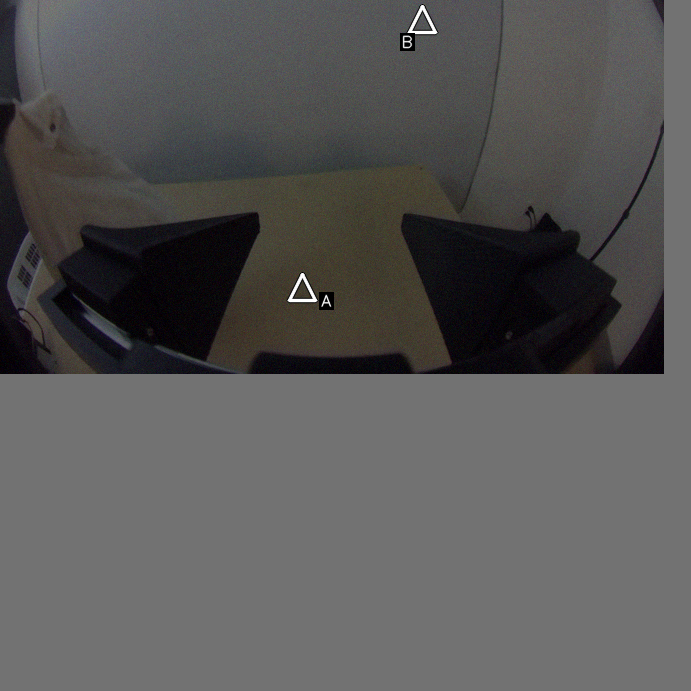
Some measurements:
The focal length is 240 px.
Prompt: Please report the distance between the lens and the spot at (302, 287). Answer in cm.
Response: 33 cm

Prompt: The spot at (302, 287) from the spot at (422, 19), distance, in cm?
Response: 65 cm

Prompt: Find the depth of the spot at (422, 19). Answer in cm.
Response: 51 cm

